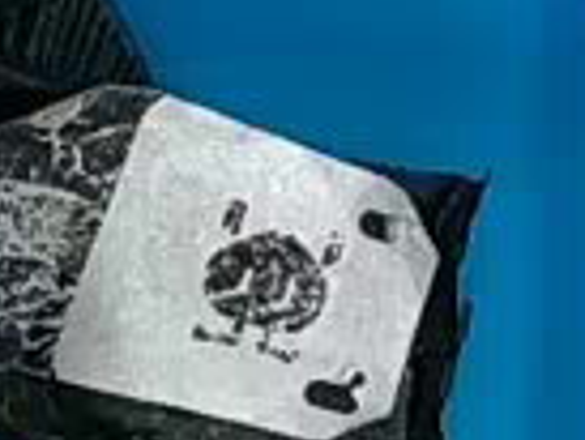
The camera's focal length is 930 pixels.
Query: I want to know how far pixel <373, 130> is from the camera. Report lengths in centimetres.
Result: approx. 23.6cm
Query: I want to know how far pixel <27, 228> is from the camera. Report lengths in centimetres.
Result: approx. 16.1cm
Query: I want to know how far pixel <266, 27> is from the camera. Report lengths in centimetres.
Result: approx. 23.1cm
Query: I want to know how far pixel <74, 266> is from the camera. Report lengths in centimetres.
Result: approx. 16.1cm
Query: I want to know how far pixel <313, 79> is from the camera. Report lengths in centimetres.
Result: approx. 23.3cm
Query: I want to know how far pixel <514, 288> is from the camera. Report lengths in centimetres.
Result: approx. 24.0cm
